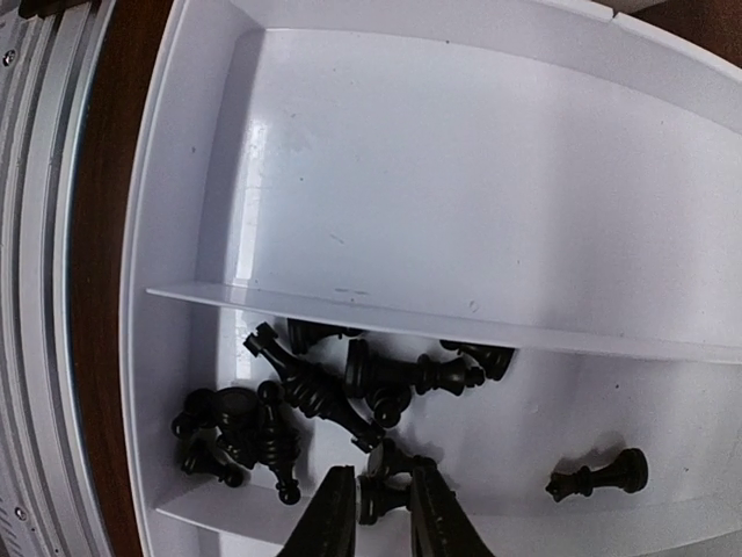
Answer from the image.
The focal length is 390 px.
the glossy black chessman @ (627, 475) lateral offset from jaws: right by 97 millimetres
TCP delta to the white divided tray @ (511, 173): right by 45 millimetres, up by 68 millimetres and forward by 68 millimetres
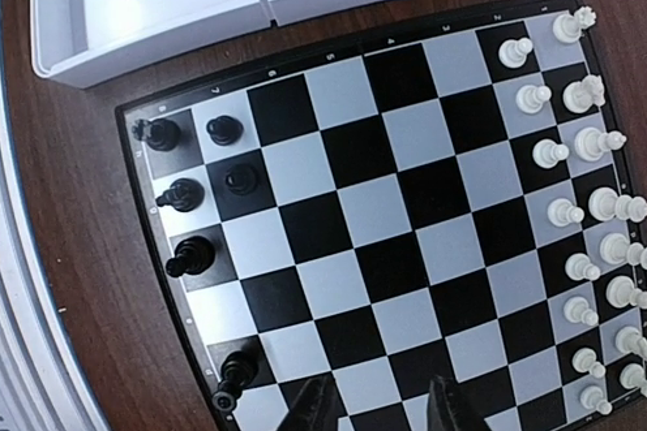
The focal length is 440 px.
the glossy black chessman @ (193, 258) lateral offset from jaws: left by 94 millimetres
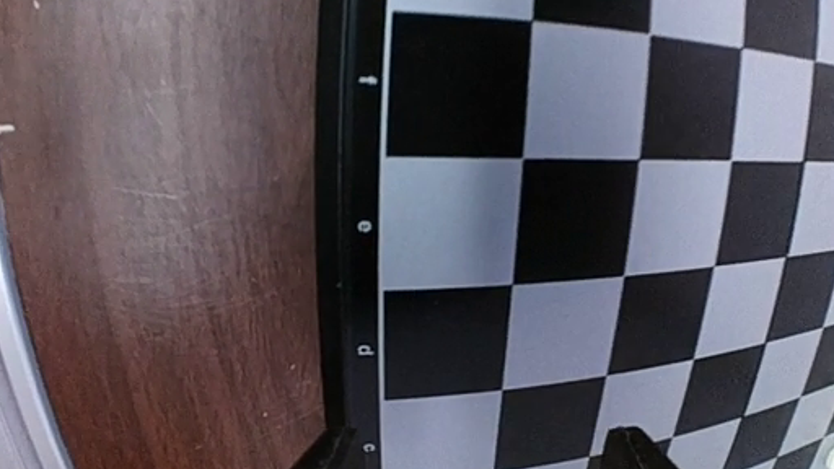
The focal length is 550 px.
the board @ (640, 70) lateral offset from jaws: right by 39 millimetres
